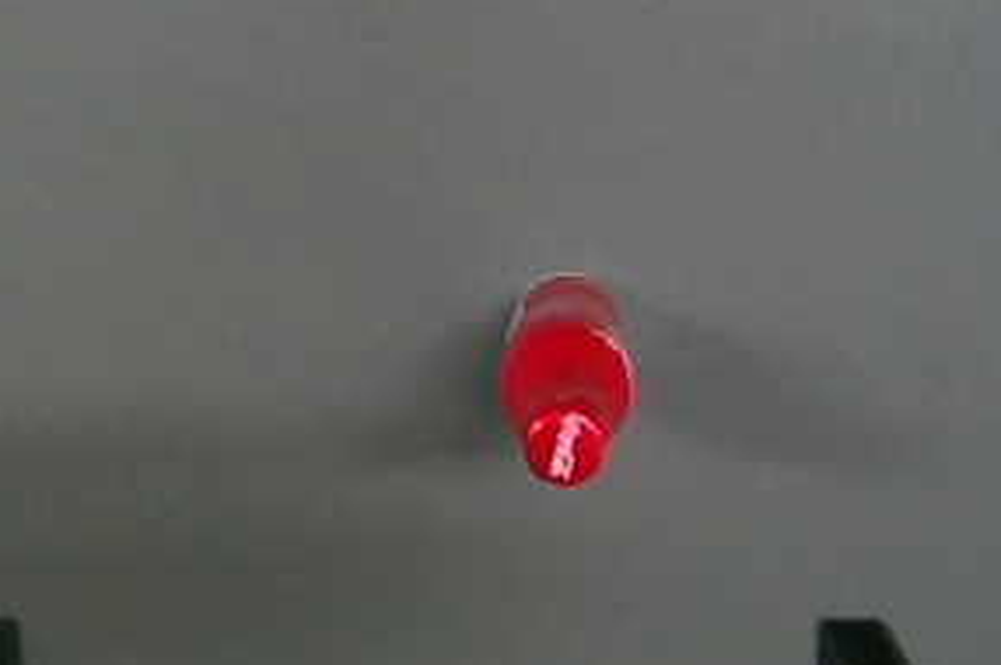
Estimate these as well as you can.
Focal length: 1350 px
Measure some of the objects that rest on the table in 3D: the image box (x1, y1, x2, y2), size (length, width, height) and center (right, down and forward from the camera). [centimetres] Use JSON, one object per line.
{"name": "red bottle", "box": [497, 273, 634, 486], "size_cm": [4.4, 4.3, 18.4], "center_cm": [2.6, 0.7, 54.3]}

